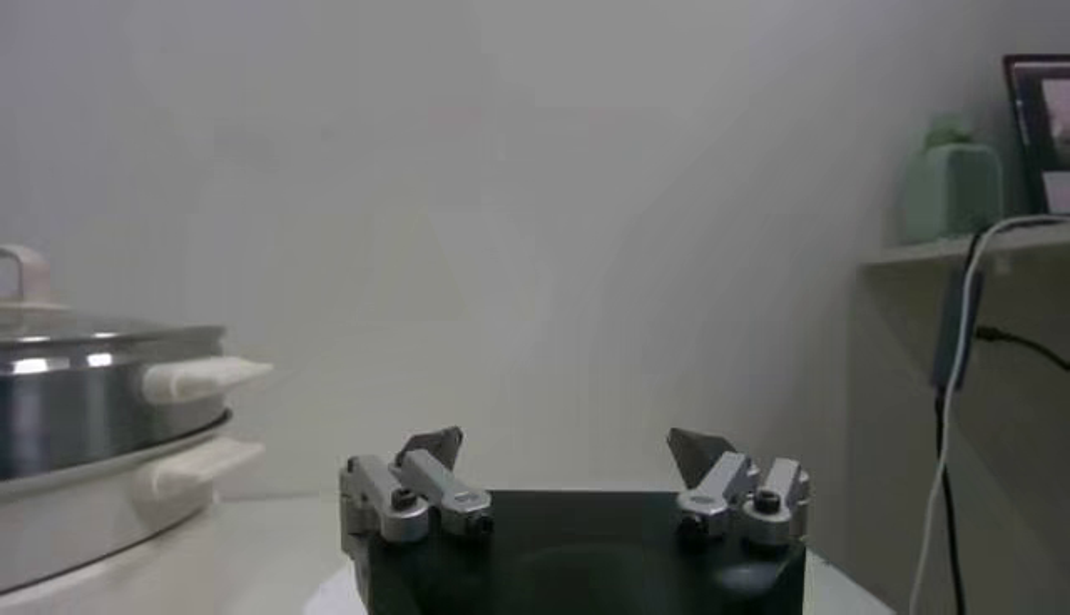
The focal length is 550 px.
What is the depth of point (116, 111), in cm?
66.3
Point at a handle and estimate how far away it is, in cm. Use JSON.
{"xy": [184, 381], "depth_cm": 34.6}
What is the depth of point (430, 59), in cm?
71.5
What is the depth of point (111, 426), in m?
0.32
